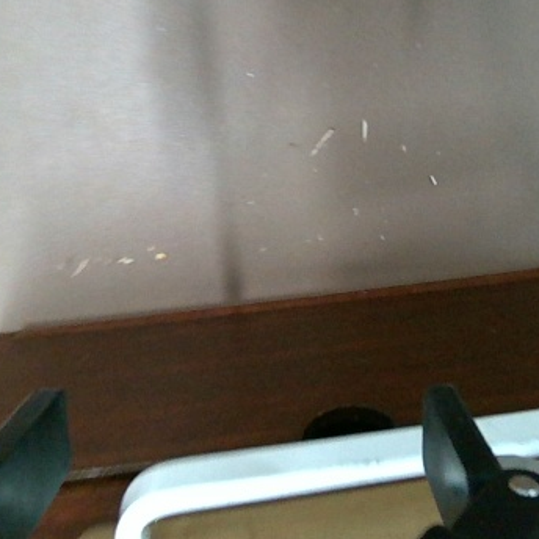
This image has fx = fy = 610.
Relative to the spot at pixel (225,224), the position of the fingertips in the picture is lower.
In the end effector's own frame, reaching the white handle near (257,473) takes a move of 0.1 in right, 1.0 in down and 0.5 in forward.
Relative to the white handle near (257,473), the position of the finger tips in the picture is higher.
